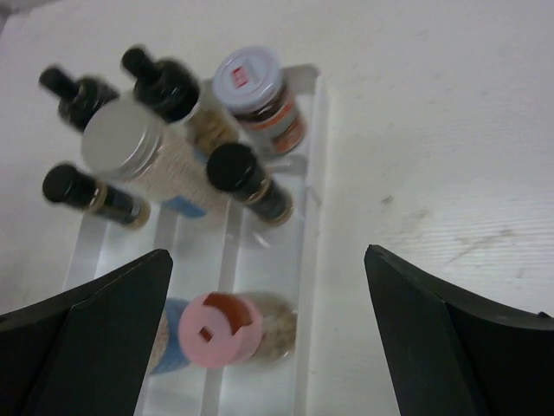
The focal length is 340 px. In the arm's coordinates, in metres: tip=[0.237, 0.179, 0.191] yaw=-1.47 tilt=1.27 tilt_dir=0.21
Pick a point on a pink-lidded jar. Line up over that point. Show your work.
Pink-lidded jar: pixel (226, 328)
Spot straight below the gripper: (340, 300)
Gap right in the image ~ -0.052 m
Gap up in the image ~ -0.027 m
Image right, in the arm's axes = (cos(yaw), sin(yaw)) = (cos(-1.47), sin(-1.47)) = (0.101, -0.995)
Image up, in the arm's axes = (-sin(yaw), cos(yaw)) = (0.995, 0.101)
Move = gap right * image right + gap up * image up = -0.052 * (0.101, -0.995) + (-0.027) * (0.995, 0.101) = (-0.032, 0.049) m
Target = tip + move = (0.237, 0.179) + (-0.032, 0.049) = (0.205, 0.228) m
Distance to move = sqrt((-0.032)**2 + 0.049**2) = 0.059 m
Lined up before the move (within 0.02 m)? 0.059 >= 0.02, so no
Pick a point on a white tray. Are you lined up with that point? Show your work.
White tray: pixel (235, 255)
Spot straight below the gripper: (340, 300)
Gap right in the image ~ -0.099 m
Gap up in the image ~ 0.049 m
Image right, in the arm's axes = (cos(yaw), sin(yaw)) = (cos(-1.47), sin(-1.47)) = (0.101, -0.995)
Image up, in the arm's axes = (-sin(yaw), cos(yaw)) = (0.995, 0.101)
Move = gap right * image right + gap up * image up = -0.099 * (0.101, -0.995) + 0.049 * (0.995, 0.101) = (0.039, 0.103) m
Target = tip + move = (0.237, 0.179) + (0.039, 0.103) = (0.276, 0.282) m
Distance to move = sqrt(0.039**2 + 0.103**2) = 0.110 m
Lined up (within 0.02 m)? 0.110 >= 0.02, so no
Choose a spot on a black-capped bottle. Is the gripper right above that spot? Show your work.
Black-capped bottle: pixel (67, 186)
Spot straight below the gripper: (340, 300)
Gap right in the image ~ -0.215 m
Gap up in the image ~ 0.098 m
Image right, in the arm's axes = (cos(yaw), sin(yaw)) = (cos(-1.47), sin(-1.47)) = (0.101, -0.995)
Image up, in the arm's axes = (-sin(yaw), cos(yaw)) = (0.995, 0.101)
Move = gap right * image right + gap up * image up = -0.215 * (0.101, -0.995) + 0.098 * (0.995, 0.101) = (0.076, 0.224) m
Target = tip + move = (0.237, 0.179) + (0.076, 0.224) = (0.313, 0.403) m
Distance to move = sqrt(0.076**2 + 0.224**2) = 0.237 m
Lined up (within 0.02 m)? 0.237 >= 0.02, so no
